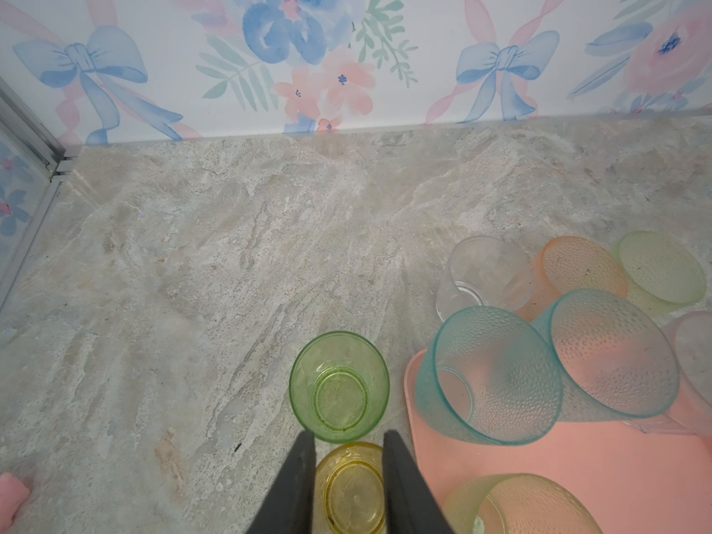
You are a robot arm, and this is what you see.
**camera to the spot at column 232, row 236 longer than camera to the spot at column 559, row 69?
1. Yes
2. No**
2

**camera to the spot at column 73, row 273 longer than camera to the spot at column 638, row 404?
1. Yes
2. No**
1

**camera to the spot at column 193, row 345 longer than camera to the spot at column 375, row 89?
1. Yes
2. No**
2

**Work out how far the spot at column 105, row 515 is from the spot at column 638, row 404.
1. 25.1 inches
2. 15.6 inches
3. 40.5 inches
4. 9.7 inches**
2

**If you measured straight from the spot at column 559, row 69 to the spot at column 232, row 236 with a ruler, what would you get?
1. 39.5 inches
2. 21.2 inches**
2

**How far off is the spot at column 105, row 515 from whoever took this picture?
1. 19.3 inches
2. 9.3 inches**
2

**What's the as-the-crow-flies distance from the spot at column 73, row 273 to the spot at column 193, row 345?
1. 10.3 inches
2. 15.2 inches
3. 22.4 inches
4. 6.9 inches**
4

